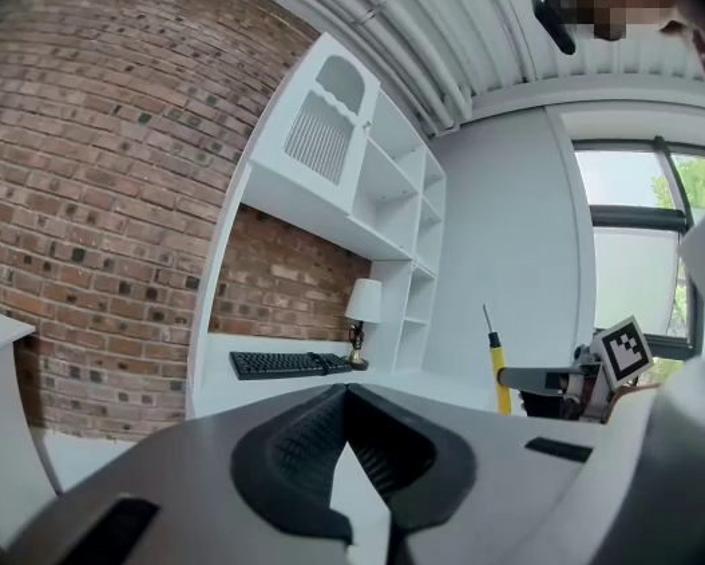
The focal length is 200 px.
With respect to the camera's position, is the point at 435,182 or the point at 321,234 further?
the point at 435,182

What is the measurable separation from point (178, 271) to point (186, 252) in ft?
0.209

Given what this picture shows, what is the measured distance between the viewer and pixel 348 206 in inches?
21.80

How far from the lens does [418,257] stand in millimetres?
869

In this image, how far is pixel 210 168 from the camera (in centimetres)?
53.6

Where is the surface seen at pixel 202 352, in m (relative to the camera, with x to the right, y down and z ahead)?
(-0.295, 0.139, 0.329)

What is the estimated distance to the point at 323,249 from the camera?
884 mm

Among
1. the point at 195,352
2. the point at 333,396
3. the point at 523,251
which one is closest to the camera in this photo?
the point at 333,396

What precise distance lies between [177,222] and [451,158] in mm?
1783

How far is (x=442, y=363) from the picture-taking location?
3.608ft

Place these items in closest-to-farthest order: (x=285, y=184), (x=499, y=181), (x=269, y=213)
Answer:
(x=285, y=184) < (x=269, y=213) < (x=499, y=181)

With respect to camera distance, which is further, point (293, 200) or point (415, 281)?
point (415, 281)

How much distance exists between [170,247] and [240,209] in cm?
26.1

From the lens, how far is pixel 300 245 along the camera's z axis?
0.805m

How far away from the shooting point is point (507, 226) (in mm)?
1037

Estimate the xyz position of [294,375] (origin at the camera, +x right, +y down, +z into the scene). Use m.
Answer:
(-0.175, 0.287, 0.572)

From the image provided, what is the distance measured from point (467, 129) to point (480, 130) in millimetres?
120

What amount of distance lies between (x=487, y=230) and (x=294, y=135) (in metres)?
1.190

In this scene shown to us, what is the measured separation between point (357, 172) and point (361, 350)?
72.7 cm

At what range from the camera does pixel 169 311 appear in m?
0.483

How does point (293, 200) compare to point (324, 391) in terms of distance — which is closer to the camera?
point (324, 391)

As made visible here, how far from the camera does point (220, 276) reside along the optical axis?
598 millimetres

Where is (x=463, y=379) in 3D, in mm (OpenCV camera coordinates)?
(630, 542, 999)
